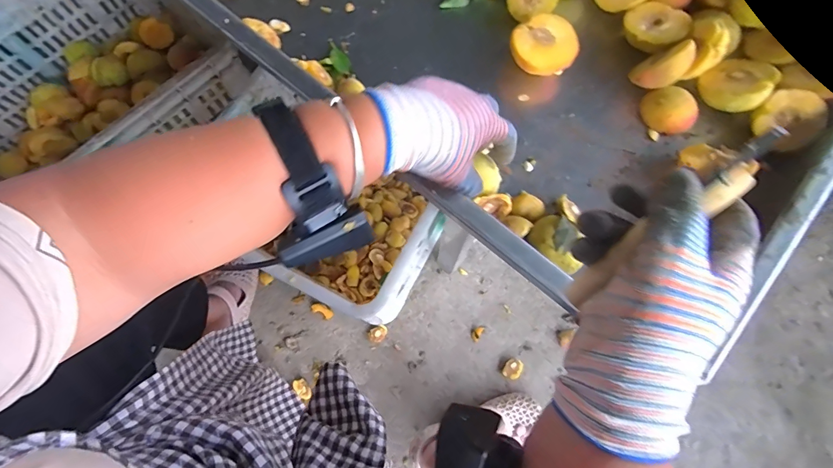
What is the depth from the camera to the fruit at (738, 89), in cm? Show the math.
Edge pixels: (696, 80), (780, 80)
Real size across the view ~ 8.9 cm
Size in pixels = 780 - 696 = 84 px
Focal length ~ 400 px
Depth = focal length * real size / size in pixels = 400 * 8.9 / 84 = 42.4 cm
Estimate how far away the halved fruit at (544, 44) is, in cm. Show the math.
Edge pixels: (510, 44), (579, 44)
Real size across the view ~ 7.8 cm
Size in pixels = 579 - 510 = 69 px
Depth = focal length * real size / size in pixels = 400 * 7.8 / 69 = 45.2 cm
